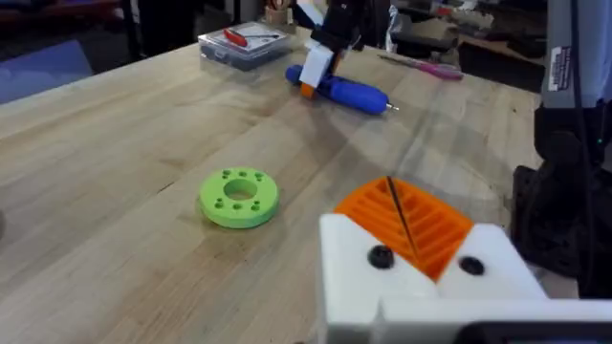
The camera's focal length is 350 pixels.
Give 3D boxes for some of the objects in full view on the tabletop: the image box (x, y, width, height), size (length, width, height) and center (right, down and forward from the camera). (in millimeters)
green round disc: [198, 167, 81, 61], [86, 83, 21], [-76, 32, 398] mm

